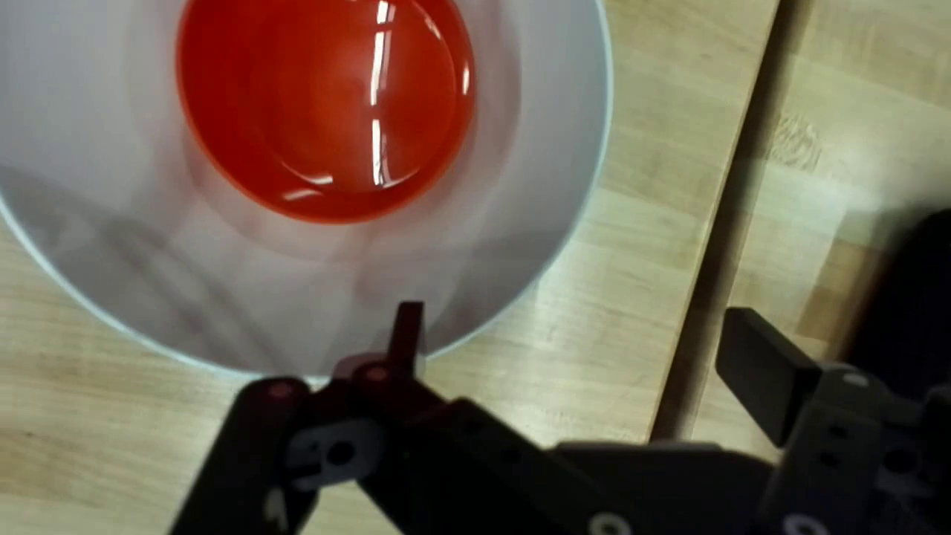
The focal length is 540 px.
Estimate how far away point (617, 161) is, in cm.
25.3
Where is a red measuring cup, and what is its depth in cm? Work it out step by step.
Location: (327, 111)
Edge pixels: (185, 111), (473, 111)
Size in the image = 473 - 185 = 288 px
Real size ≈ 11.0 cm
Depth = focal length × real size / size in the image = 540 × 11.0 / 288 = 20.6 cm
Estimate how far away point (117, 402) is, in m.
0.227
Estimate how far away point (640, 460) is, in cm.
9.4
